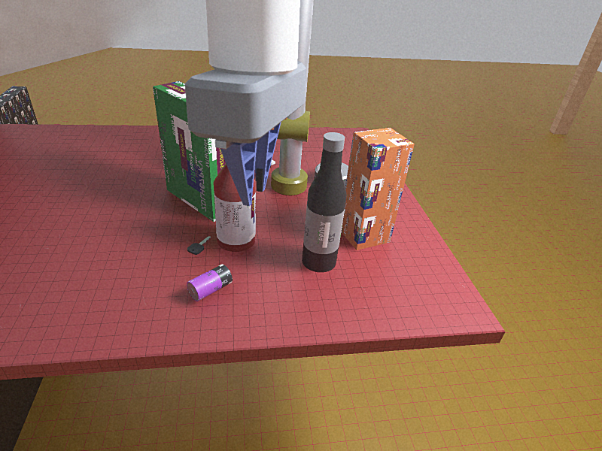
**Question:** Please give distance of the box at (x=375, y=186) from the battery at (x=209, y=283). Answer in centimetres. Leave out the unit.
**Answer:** 30.4

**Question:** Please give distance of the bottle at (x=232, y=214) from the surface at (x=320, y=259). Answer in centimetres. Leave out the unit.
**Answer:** 16.1

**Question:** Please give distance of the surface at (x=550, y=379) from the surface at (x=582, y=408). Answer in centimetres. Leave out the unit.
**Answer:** 11.7

